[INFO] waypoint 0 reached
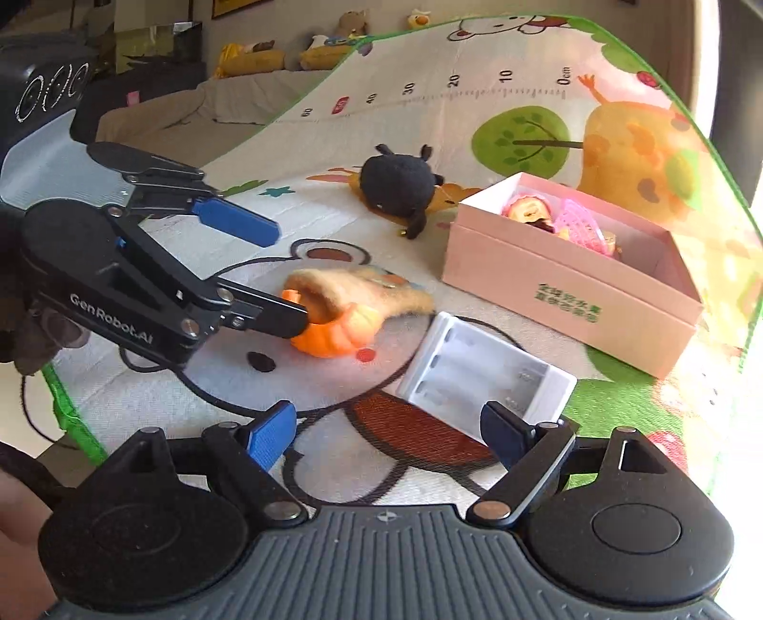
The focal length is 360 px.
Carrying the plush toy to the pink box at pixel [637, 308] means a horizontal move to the right in the frame.
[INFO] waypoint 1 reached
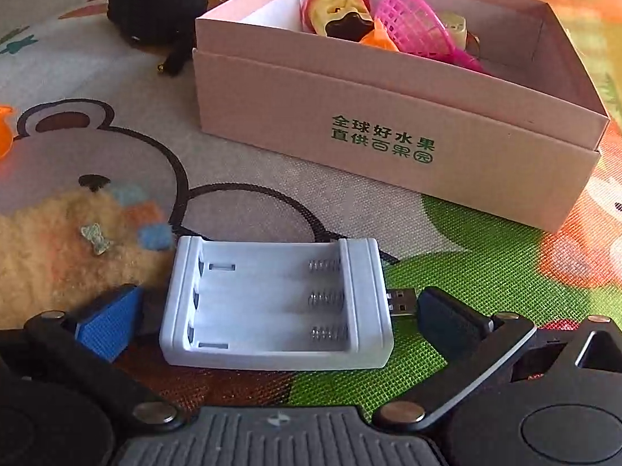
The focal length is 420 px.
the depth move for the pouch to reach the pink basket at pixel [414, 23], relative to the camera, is farther
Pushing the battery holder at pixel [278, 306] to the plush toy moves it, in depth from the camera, farther
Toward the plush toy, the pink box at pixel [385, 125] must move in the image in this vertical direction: up.
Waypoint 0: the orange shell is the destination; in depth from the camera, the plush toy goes closer
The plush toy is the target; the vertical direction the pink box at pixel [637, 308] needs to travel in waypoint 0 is up.
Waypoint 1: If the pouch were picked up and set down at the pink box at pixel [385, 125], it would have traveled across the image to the right.
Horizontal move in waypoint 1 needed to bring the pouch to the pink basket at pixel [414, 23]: right.
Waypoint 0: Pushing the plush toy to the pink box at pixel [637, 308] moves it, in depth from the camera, closer
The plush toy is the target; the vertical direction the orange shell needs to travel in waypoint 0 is up.
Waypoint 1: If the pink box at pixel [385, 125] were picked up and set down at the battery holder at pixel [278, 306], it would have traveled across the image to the left.
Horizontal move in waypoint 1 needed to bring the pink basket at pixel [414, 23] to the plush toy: left.
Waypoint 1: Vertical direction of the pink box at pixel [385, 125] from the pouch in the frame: up
